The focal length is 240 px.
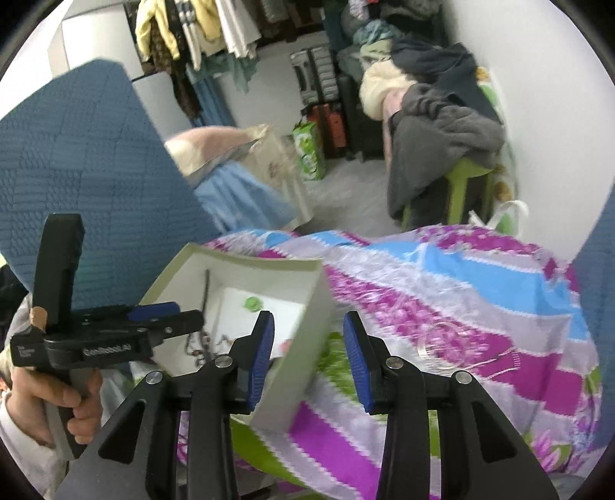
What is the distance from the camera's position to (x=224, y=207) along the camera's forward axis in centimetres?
50.1

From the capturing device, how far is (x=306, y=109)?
134.5 centimetres

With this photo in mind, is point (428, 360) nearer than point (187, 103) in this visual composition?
Yes

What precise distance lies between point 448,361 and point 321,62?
61.56 inches

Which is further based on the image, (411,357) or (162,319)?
(411,357)

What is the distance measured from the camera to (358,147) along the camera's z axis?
1.416m

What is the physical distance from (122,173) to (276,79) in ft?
6.644

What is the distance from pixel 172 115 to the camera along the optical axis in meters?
1.753

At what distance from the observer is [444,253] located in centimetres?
32.1

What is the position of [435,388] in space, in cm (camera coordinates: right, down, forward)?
(4.6, 4.6, 6.4)

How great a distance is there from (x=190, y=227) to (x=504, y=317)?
21.50 inches

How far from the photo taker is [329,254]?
0.383 m

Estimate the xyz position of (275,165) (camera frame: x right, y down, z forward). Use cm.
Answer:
(-9.8, -30.3, 74.5)

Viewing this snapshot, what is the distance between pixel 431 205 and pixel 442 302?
628 millimetres

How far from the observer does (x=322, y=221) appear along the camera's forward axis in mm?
1150

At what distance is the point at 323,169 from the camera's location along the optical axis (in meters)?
1.465

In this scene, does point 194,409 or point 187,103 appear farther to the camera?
point 187,103
